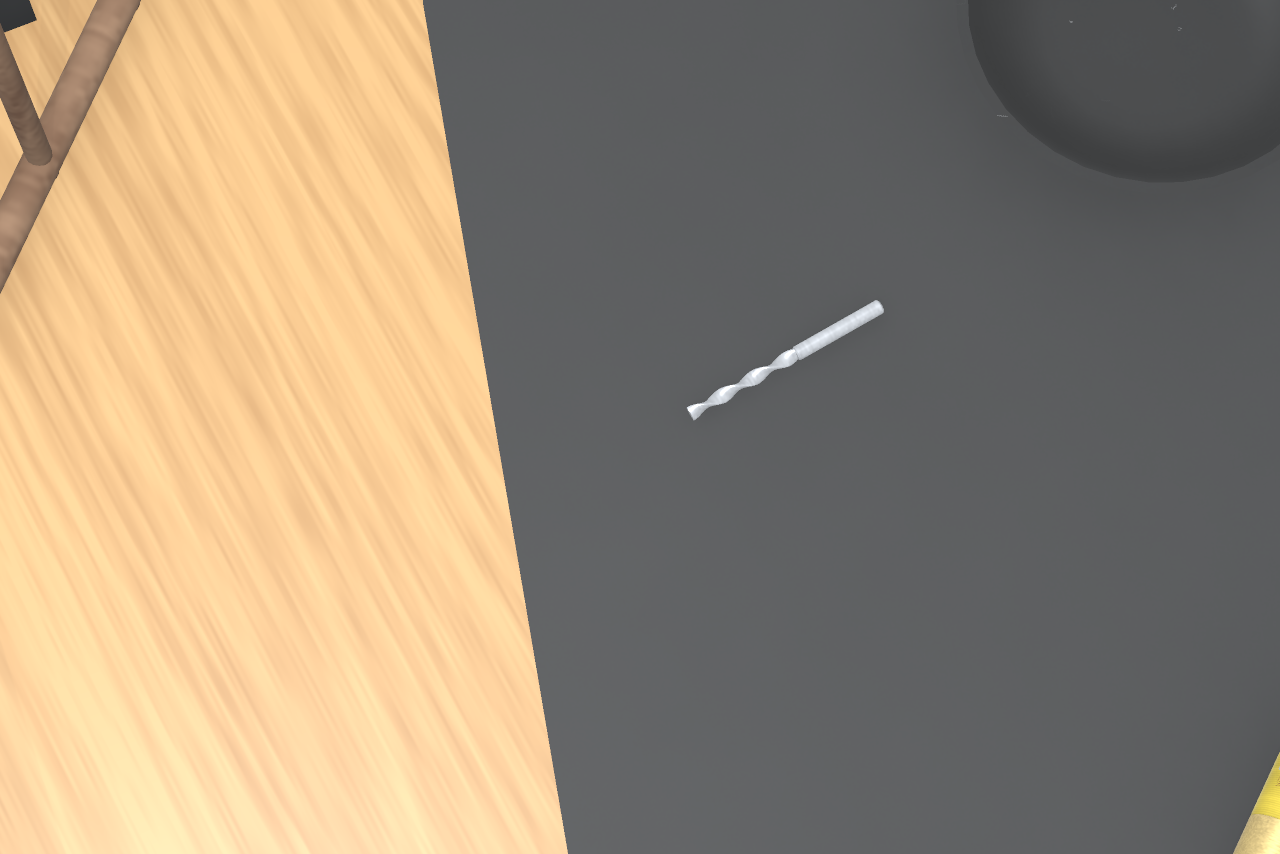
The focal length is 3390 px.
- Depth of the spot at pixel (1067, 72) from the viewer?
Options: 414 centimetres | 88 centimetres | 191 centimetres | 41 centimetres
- 88 centimetres
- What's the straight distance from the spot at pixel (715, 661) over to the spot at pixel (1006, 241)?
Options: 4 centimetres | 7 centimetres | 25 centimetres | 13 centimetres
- 13 centimetres
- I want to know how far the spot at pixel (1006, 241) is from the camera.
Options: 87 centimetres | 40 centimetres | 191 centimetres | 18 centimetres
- 87 centimetres
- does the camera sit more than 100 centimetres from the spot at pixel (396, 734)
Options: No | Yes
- No
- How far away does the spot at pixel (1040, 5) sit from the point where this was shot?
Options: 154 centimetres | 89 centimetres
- 89 centimetres
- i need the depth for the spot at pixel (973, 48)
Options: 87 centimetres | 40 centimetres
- 87 centimetres
